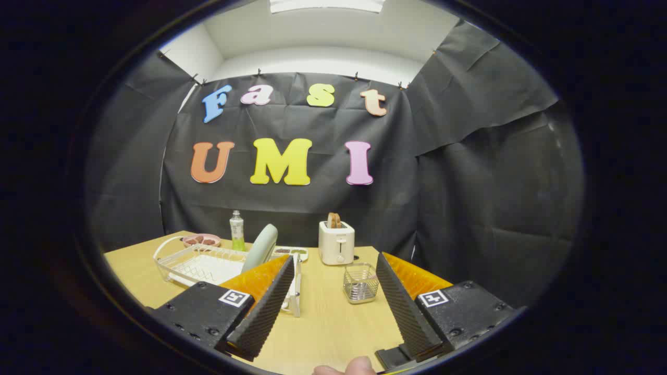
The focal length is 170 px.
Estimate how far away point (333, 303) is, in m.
0.325
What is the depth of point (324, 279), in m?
0.463
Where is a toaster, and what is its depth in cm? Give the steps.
Pixel: (336, 241)
Opposite edges: (318, 243), (354, 243)
Size in pixels = 354 - 318 = 36 px
True size ≈ 13.3 cm
Depth = focal length * true size / size in pixels = 170 * 13.3 / 36 = 62.8 cm
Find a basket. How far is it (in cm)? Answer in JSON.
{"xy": [360, 283], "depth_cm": 33.3}
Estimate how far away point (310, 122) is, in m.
0.898
